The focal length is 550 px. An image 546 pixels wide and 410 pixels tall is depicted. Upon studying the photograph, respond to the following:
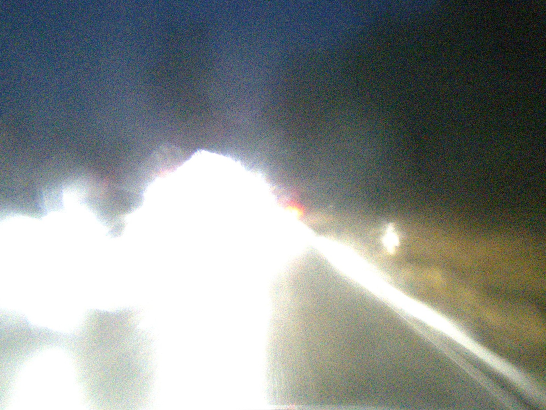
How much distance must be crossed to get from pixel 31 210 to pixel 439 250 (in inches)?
334

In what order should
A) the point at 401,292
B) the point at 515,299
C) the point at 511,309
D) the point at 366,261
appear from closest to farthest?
the point at 511,309 → the point at 515,299 → the point at 401,292 → the point at 366,261

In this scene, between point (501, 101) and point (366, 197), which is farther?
point (366, 197)

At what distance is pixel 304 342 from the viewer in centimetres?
637

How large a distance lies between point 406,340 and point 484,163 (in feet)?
46.4

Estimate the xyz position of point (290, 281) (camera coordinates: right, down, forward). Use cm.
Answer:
(36, 146, 1099)

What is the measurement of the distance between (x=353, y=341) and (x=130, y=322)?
286 centimetres

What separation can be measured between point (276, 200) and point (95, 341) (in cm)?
2159

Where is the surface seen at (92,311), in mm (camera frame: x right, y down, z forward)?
(-2562, 1442, 7869)

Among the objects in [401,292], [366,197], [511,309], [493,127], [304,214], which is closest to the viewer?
[511,309]

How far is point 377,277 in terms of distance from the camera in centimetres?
1118

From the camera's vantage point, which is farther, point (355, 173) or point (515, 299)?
point (355, 173)

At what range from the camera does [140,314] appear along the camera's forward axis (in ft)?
24.4

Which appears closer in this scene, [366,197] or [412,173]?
[412,173]

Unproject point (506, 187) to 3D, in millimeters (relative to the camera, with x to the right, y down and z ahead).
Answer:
(6340, -444, 14851)

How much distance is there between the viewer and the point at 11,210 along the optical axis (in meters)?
7.77

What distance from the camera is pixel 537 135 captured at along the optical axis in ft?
53.2

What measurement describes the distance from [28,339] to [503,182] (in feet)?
43.3

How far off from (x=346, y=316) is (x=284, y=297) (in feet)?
5.16

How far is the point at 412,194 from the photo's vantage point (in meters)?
23.4

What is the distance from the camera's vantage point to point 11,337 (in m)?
7.57

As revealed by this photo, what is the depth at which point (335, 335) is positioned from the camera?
6476 millimetres

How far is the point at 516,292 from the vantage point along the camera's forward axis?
26.1 feet
